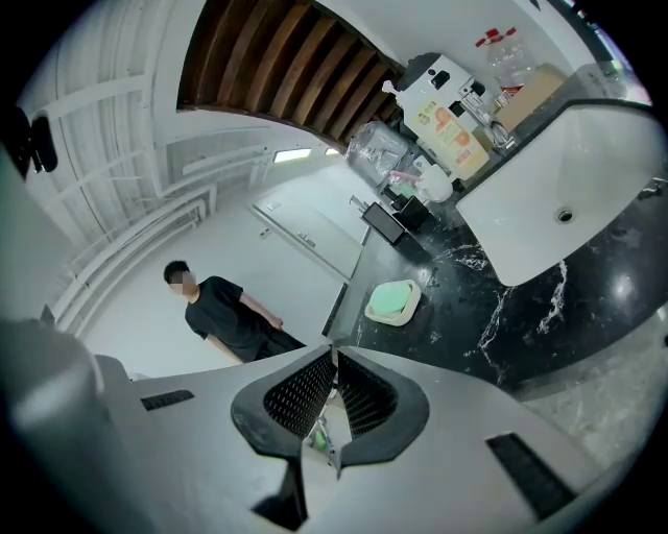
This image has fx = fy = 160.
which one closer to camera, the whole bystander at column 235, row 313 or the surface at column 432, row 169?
It's the surface at column 432, row 169.

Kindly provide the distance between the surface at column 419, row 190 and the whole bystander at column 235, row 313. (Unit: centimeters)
About 117.6 centimeters apart.

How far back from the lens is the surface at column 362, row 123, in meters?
Maybe 1.663 meters.

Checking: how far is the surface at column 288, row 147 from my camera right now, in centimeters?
Somewhere near 256.2 centimeters.

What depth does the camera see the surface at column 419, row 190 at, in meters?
0.340 meters or so.

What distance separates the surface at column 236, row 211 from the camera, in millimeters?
Maybe 1976 millimeters.

